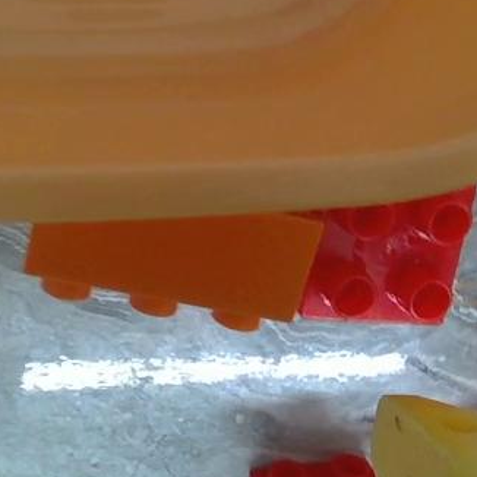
Input: Turn this picture upside down. Is the orange brick at (x=177, y=264) then on the left or right of the red brick at (x=389, y=256)?
Output: right
Input: Which side of the red brick at (x=389, y=256) needs a block so the orange brick at (x=177, y=264) can't slide sideways into it, right or left, from the camera's view?
Output: left
